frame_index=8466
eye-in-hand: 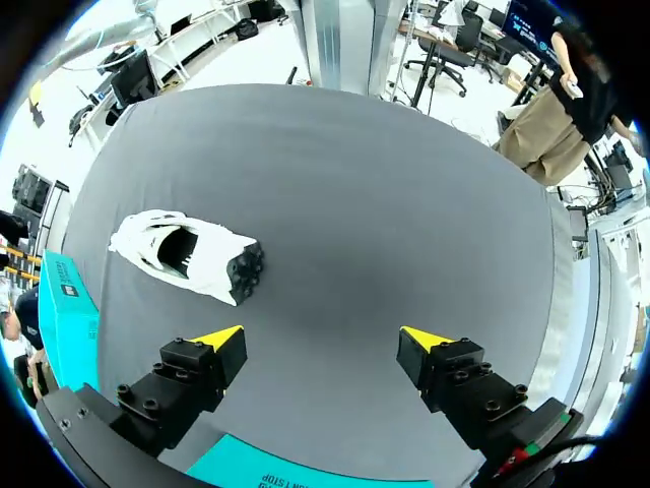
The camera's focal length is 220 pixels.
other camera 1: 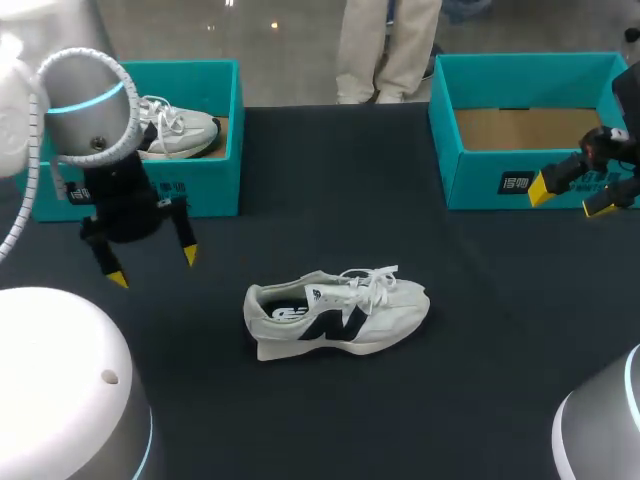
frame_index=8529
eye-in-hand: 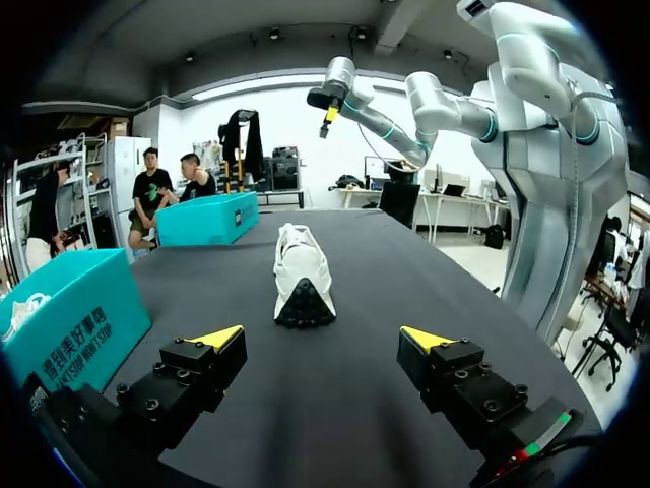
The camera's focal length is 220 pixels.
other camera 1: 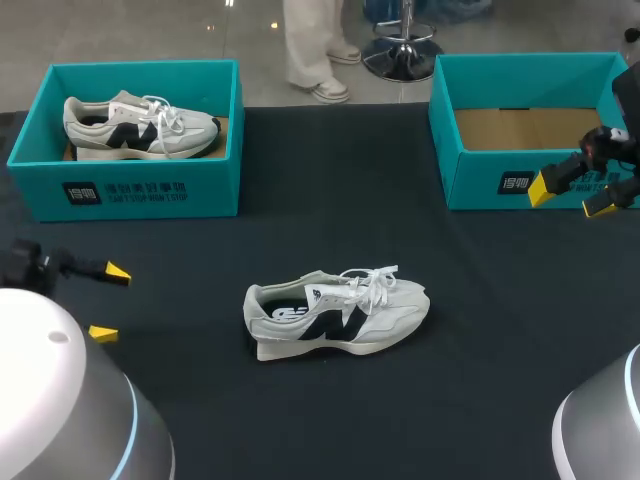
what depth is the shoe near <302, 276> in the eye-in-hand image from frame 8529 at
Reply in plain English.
It's roughly 28.1 cm from the lens.
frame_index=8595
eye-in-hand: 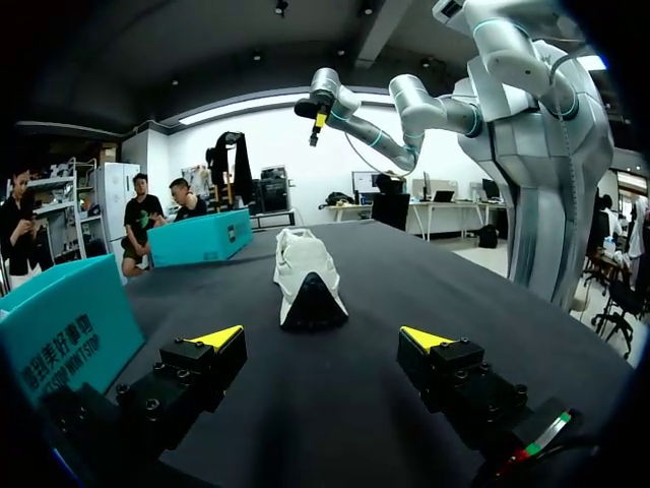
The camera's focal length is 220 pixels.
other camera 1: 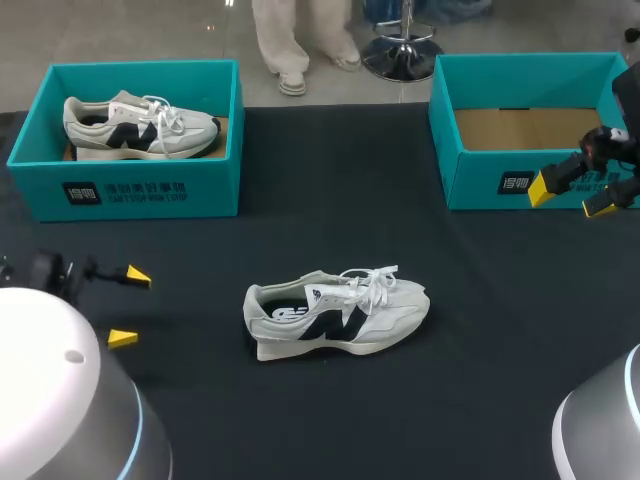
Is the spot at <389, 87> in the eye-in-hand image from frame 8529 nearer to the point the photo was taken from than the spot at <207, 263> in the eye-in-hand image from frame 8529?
No
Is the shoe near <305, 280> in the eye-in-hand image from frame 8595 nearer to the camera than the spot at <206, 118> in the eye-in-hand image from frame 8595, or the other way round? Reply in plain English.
Pretty sure it's the shoe near <305, 280> in the eye-in-hand image from frame 8595.
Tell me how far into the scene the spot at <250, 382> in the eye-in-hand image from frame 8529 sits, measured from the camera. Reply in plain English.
I'd estimate 19.8 cm.
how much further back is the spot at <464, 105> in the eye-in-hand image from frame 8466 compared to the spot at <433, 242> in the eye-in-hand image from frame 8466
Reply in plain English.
By about 103.9 cm.
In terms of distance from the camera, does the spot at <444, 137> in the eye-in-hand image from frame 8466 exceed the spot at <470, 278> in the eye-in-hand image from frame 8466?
Yes
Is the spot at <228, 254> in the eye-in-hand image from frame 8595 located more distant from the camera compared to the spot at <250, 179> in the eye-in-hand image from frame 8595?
No
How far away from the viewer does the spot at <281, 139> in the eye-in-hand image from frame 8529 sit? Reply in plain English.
305.1 cm from the camera.
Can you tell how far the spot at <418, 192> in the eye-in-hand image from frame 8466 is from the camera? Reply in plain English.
About 29.0 cm.
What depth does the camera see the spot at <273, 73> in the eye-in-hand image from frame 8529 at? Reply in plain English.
Approximately 228.9 cm.
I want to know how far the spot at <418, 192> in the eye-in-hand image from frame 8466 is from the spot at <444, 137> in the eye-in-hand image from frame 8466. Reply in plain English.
Straight line: 15.3 cm.
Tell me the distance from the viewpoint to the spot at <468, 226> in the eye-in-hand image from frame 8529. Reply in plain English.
About 355.7 cm.
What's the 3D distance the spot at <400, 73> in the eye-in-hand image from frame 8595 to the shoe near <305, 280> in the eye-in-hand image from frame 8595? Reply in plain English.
About 398.1 cm, straight-line.
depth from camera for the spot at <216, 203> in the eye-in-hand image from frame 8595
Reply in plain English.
Depth: 272.9 cm.
